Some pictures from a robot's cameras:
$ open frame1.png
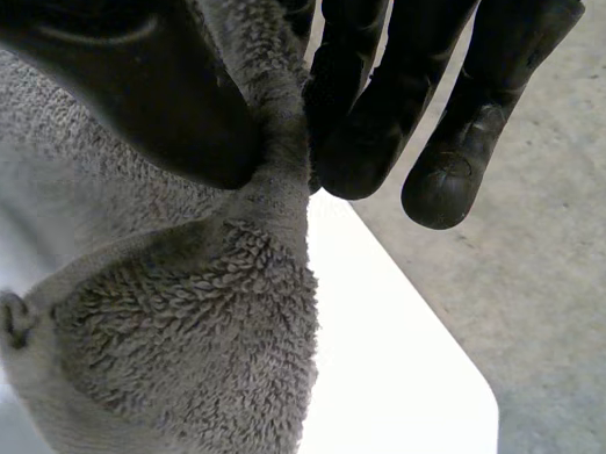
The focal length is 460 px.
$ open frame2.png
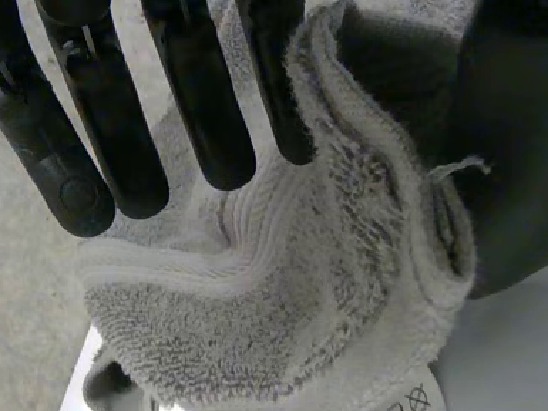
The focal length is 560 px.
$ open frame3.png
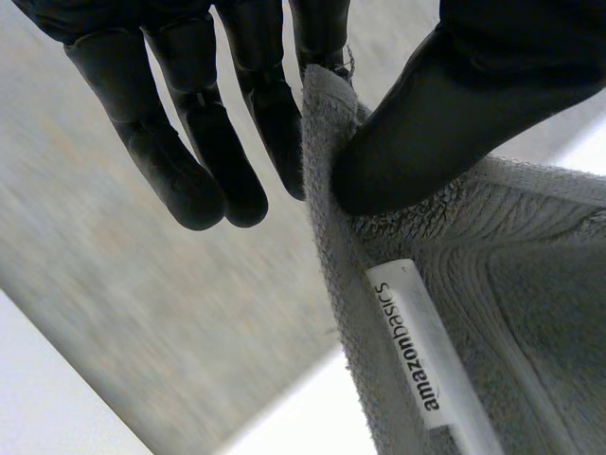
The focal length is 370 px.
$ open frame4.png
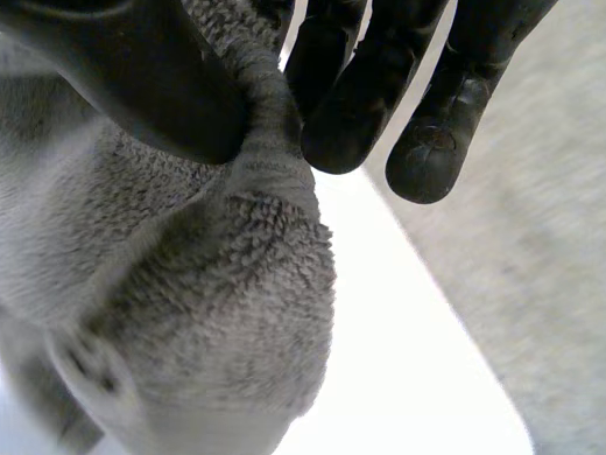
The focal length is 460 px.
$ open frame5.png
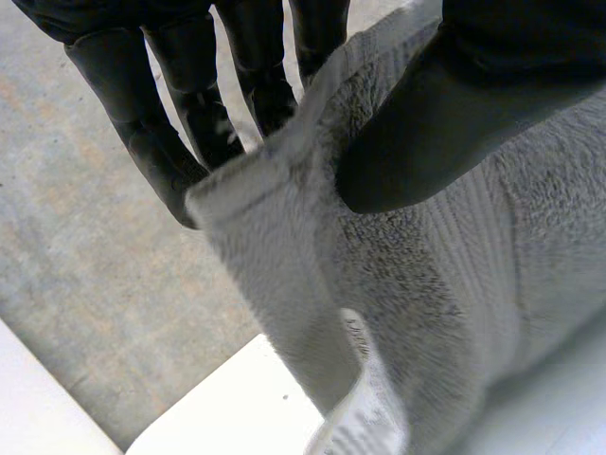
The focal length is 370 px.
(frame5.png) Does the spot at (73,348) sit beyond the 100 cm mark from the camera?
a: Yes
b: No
b
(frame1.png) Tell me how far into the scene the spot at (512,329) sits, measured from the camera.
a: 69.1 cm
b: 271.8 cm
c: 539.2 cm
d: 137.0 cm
a
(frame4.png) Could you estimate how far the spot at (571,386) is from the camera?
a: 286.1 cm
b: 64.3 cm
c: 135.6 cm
b
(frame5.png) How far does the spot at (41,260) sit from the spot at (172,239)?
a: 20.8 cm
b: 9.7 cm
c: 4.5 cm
a
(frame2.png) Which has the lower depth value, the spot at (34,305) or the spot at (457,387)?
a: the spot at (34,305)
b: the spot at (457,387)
b
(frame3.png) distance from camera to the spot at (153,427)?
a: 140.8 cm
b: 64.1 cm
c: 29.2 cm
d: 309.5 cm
b
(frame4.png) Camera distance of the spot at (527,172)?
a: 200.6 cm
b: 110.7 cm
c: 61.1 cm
c
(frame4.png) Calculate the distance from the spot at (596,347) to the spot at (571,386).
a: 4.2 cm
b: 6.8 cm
b
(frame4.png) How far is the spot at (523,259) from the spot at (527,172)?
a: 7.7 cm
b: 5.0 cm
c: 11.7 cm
c
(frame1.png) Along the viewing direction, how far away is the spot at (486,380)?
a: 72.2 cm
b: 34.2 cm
a
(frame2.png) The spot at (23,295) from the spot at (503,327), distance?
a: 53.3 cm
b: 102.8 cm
a
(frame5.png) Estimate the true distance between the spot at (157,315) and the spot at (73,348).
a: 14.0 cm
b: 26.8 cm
a
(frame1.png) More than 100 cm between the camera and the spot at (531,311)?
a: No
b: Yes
a
